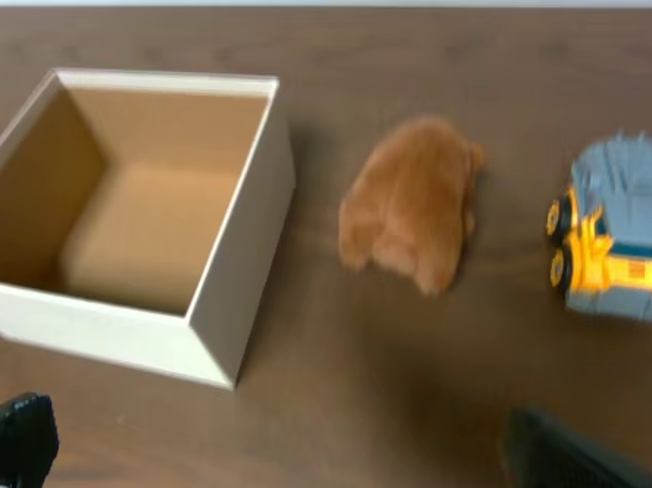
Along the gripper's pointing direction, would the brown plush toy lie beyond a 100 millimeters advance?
Yes
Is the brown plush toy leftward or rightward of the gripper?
right
